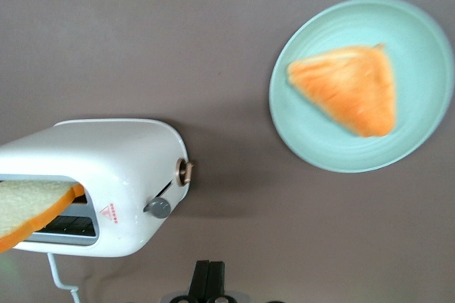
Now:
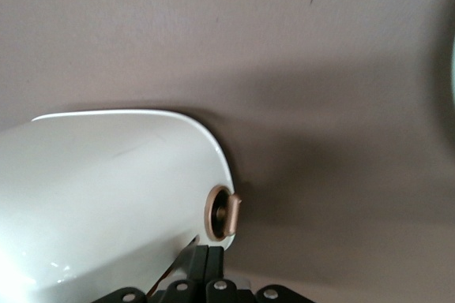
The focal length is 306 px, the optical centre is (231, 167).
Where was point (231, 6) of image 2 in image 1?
[184, 71]
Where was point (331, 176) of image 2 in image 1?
[233, 152]
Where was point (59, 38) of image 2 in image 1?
[82, 77]
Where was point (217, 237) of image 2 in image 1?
[181, 184]
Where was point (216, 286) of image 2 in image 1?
on the gripper
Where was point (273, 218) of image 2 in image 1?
[206, 177]
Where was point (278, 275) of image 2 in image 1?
[210, 211]
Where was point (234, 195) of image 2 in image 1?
[189, 162]
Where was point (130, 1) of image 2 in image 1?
[130, 63]
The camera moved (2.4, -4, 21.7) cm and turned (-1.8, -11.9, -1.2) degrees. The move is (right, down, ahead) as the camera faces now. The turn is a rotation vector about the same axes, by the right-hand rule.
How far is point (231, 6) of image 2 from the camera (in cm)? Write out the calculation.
Match in image 1: (184, 71)
Lens distortion: small
With the camera's turn undone = (184, 71) rotated by (1.8, 11.9, 1.2) degrees = (250, 61)
Parallax in y = 61 - 6 = 55 px
Pixels from centre = 61 - 167 = -106 px
Depth = (focal length * move down - pixels from centre * move ahead) / parallax = (306 * (-4) - (-106) * 21.7) / 55 = (-1224 - (-2300.2)) / 55 = 1076.2 / 55 = 19.6 cm
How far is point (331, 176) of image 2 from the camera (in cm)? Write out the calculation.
Match in image 1: (233, 152)
Lens distortion: small
With the camera's turn undone = (233, 152) rotated by (1.8, 11.9, 1.2) degrees = (298, 143)
Parallax in x = 298 - 331 = -33 px
Pixels from centre = 298 - 231 = 67 px
Depth = (focal length * move right - pixels from centre * move ahead) / parallax = (306 * 2.4 - 67 * 21.7) / (-33) = (734.4 - 1453.9) / (-33) = -719.5 / (-33) = 21.8 cm
